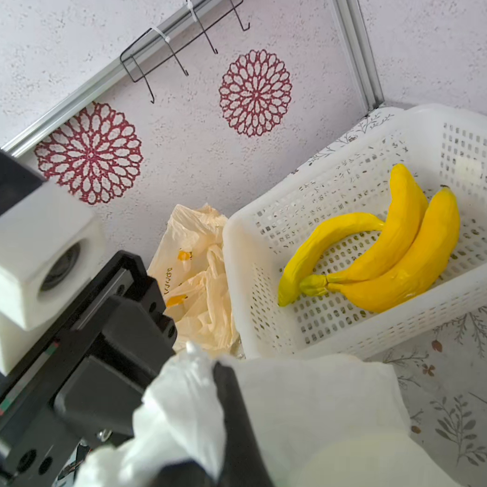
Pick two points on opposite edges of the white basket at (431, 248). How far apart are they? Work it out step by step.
Real size: about 25.7 cm
Opposite edges: (374, 129), (462, 314)
Apparent size = sqrt((462 - 374)^2 + (314 - 129)^2) = 205 px
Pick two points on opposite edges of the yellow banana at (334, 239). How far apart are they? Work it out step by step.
Real size: about 16.6 cm
Opposite edges: (278, 286), (366, 213)
Apparent size = sqrt((366 - 278)^2 + (286 - 213)^2) = 114 px
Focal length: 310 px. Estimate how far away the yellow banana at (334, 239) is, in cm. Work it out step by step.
Depth = focal length * real size / apparent size = 310 * 16.6 / 114 = 45.1 cm
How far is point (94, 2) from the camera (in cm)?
55.1
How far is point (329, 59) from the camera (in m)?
0.70
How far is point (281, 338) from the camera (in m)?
0.39
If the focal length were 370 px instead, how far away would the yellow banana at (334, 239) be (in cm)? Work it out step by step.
Depth = focal length * real size / apparent size = 370 * 16.6 / 114 = 53.9 cm
